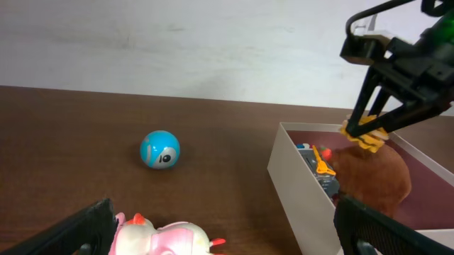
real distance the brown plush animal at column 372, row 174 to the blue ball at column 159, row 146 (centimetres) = 30.0
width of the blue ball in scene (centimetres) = 5.6
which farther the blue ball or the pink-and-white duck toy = blue ball
